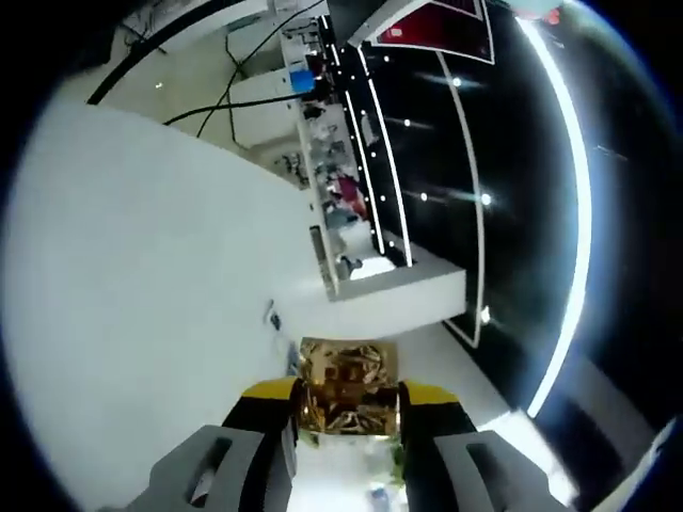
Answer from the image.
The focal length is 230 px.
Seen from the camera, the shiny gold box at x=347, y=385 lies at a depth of 0.10 m.
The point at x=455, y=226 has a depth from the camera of 3.12 m.
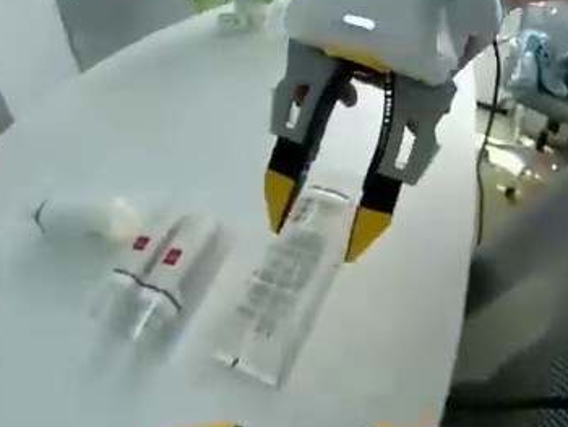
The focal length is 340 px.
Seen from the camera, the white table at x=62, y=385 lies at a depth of 0.21 m.
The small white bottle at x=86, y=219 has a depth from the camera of 0.30 m.
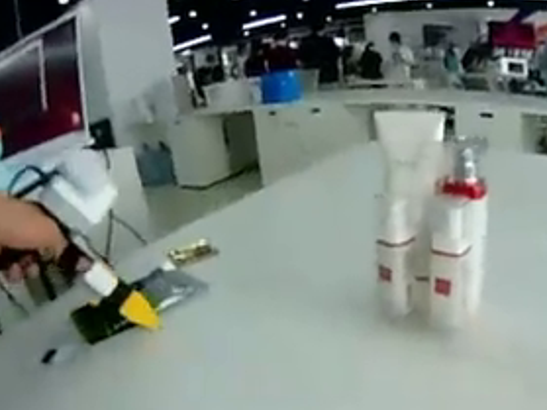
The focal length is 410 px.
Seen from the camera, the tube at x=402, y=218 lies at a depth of 0.33 m.
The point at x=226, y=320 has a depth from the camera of 0.40 m.
